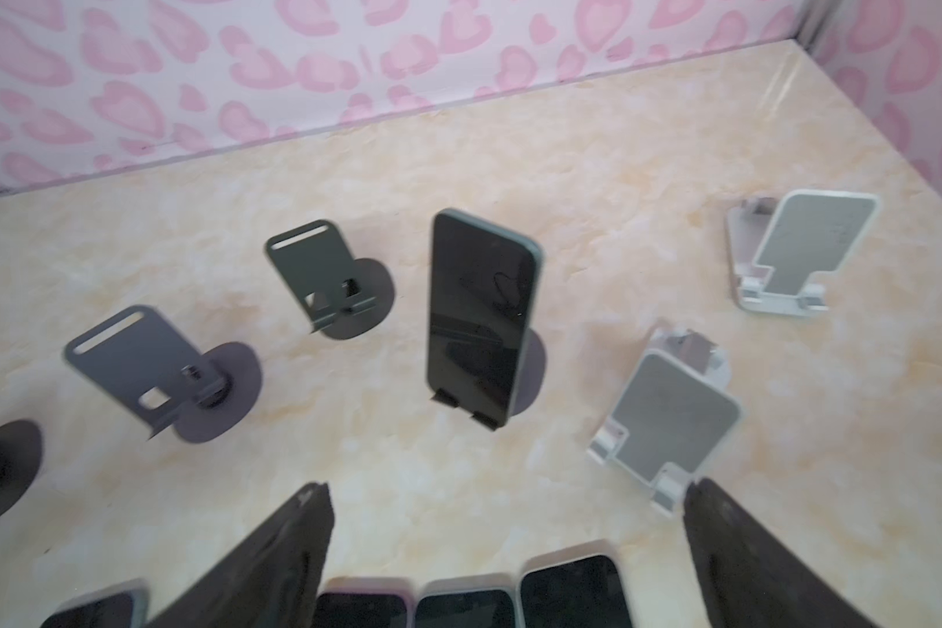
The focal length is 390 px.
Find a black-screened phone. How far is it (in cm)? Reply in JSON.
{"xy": [574, 595], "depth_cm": 25.5}
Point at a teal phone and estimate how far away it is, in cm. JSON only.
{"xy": [484, 269], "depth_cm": 22.8}
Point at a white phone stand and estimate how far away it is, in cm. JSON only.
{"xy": [797, 238], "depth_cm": 30.5}
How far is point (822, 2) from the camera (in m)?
0.51
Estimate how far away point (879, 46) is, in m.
0.48
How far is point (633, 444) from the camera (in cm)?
27.4
